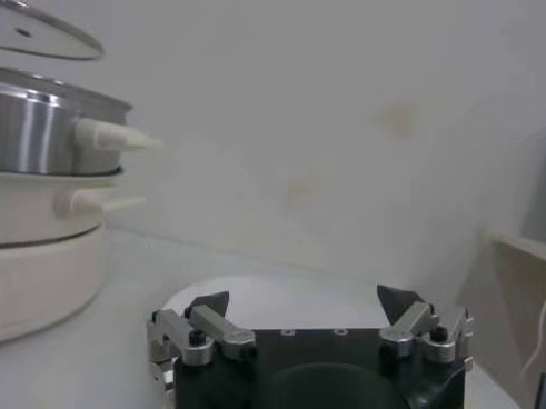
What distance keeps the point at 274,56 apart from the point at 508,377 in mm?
815

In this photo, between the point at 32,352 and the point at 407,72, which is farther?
the point at 407,72

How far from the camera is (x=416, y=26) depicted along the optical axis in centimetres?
65.4

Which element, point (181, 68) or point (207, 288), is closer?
point (207, 288)

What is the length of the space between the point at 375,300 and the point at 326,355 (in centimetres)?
51.4

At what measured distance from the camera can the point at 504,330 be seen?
74.1 cm

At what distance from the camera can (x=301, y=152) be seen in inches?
26.76

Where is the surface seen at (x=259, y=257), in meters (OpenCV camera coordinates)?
(-0.025, 0.101, 0.703)

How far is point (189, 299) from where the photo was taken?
0.421 m

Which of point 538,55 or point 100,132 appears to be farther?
point 538,55

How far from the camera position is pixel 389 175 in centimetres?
69.0

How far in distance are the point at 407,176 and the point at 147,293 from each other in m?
0.502

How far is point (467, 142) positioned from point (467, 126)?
31 millimetres

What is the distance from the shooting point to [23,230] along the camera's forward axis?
300mm

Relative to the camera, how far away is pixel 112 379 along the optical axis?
0.990 feet

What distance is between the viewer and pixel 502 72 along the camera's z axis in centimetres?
67.0

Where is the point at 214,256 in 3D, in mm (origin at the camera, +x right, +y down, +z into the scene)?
(-105, 93, 661)
